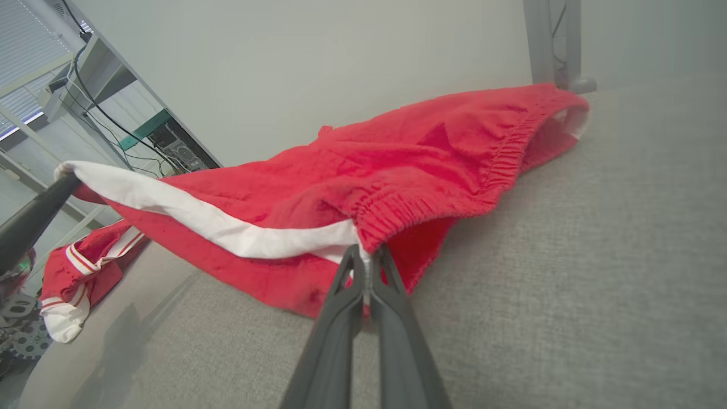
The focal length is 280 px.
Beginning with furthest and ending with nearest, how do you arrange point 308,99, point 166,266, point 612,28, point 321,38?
1. point 308,99
2. point 321,38
3. point 612,28
4. point 166,266

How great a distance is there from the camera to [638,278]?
10.8 centimetres

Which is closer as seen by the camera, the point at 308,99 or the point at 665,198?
the point at 665,198

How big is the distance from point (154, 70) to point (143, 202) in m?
0.851

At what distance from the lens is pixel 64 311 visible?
36.1 centimetres

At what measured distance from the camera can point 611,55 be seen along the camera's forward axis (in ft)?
1.325

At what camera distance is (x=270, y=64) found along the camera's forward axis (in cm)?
64.0

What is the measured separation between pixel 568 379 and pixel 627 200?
95 mm

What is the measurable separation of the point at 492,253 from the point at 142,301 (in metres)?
0.362

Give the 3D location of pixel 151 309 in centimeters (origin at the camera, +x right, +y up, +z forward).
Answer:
(-21.8, -8.5, 28.2)

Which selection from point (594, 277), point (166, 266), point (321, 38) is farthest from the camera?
point (321, 38)

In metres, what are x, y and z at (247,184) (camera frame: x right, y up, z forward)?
(-0.099, 0.036, 0.240)

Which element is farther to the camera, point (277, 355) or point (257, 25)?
point (257, 25)

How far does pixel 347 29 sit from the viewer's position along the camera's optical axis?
0.522 metres

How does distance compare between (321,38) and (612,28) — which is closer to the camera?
(612,28)

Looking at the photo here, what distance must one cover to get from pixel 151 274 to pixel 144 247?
0.141 meters

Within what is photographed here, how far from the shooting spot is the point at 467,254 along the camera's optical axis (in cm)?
15.2

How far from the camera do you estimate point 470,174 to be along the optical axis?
17.6 centimetres

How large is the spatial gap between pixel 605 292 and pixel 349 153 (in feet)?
0.654

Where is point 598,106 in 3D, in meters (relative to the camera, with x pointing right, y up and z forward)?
(0.171, 0.087, 0.196)

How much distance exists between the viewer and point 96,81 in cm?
91.9

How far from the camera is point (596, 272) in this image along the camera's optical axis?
0.383ft

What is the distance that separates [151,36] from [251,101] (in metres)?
0.305
